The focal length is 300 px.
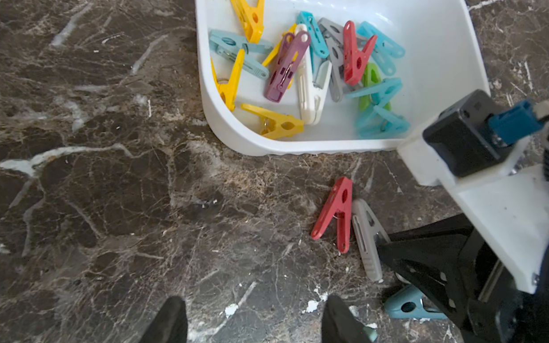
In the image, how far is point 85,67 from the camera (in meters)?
0.195

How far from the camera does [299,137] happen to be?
252 mm

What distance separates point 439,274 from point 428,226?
3.2 centimetres

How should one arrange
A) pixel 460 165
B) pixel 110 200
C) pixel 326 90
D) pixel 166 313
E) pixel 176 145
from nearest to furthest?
pixel 166 313
pixel 460 165
pixel 110 200
pixel 176 145
pixel 326 90

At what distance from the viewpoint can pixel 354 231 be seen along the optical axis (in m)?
0.262

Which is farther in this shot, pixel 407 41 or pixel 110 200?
pixel 407 41

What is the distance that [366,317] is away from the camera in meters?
0.255

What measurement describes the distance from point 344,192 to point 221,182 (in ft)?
0.338

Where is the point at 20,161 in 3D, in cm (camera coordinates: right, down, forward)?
(-15.7, -0.6, 17.3)

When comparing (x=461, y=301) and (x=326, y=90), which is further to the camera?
(x=326, y=90)

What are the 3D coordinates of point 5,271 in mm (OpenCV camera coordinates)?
(-154, 53, 164)

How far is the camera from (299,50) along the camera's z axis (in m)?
0.228

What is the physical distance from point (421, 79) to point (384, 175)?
0.347 feet

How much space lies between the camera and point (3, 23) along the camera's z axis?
17.8 centimetres

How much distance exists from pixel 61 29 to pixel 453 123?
9.89 inches

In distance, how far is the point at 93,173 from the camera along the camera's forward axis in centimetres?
18.9

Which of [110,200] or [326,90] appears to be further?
[326,90]

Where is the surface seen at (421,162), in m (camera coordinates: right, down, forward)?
(0.084, -0.005, 0.179)

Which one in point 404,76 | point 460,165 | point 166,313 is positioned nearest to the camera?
point 166,313

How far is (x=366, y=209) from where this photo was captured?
0.256 m

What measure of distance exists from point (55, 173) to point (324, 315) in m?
0.179

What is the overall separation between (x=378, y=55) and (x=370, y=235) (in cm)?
16.5

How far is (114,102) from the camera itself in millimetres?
200
